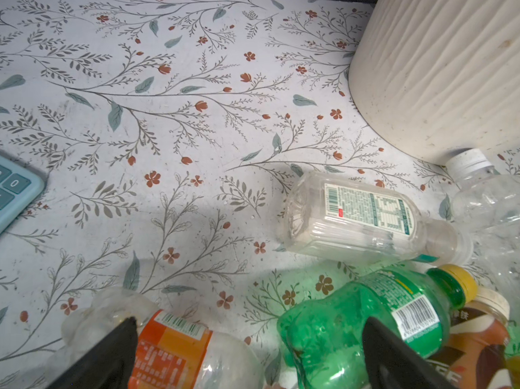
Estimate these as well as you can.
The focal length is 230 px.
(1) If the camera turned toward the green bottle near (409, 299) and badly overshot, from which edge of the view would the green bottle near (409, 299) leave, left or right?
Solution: left
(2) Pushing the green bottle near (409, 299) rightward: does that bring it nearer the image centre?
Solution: no
